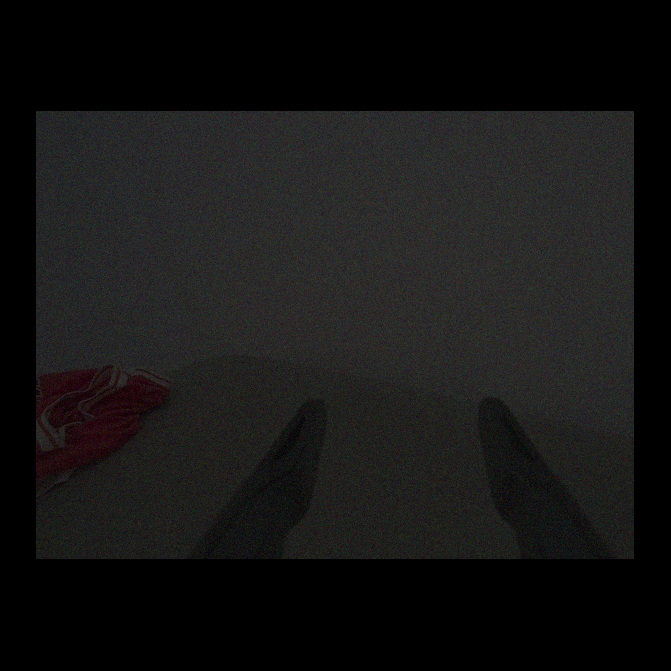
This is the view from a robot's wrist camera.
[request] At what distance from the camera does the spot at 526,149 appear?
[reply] 17.2 inches
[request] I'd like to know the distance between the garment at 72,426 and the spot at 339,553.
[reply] 12.8 inches
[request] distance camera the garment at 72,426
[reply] 17.2 inches
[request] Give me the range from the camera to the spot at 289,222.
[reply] 26.9 inches
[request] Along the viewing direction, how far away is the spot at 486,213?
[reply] 19.3 inches
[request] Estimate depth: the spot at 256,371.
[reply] 23.7 inches
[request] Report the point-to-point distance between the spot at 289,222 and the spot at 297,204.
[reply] 1.5 inches
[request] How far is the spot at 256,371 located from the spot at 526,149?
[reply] 18.9 inches
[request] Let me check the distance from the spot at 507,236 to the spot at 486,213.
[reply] 1.7 inches
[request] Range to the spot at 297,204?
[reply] 26.0 inches
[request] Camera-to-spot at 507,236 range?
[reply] 19.1 inches
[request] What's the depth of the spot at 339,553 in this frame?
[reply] 11.1 inches
